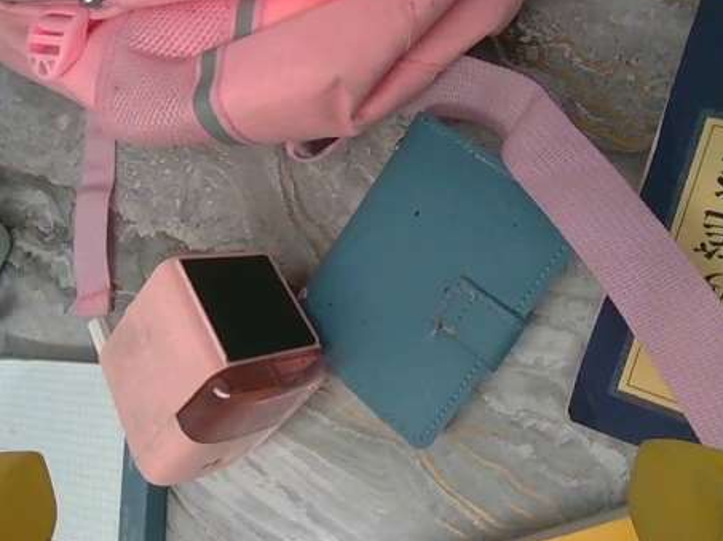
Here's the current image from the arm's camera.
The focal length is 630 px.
### In the camera image, the pink strap at (x=636, y=256) is present on which side of the teal wallet at (x=444, y=280): right or left?
right

### Seen through the front of a slide of this image, which side holds the pink cube-shaped gadget at (x=213, y=359), right or left?
left

### If the image is cropped to the columns between its right edge and the teal wallet at (x=444, y=280)'s center, is the pink strap at (x=636, y=256)'s center inside the crop?
yes

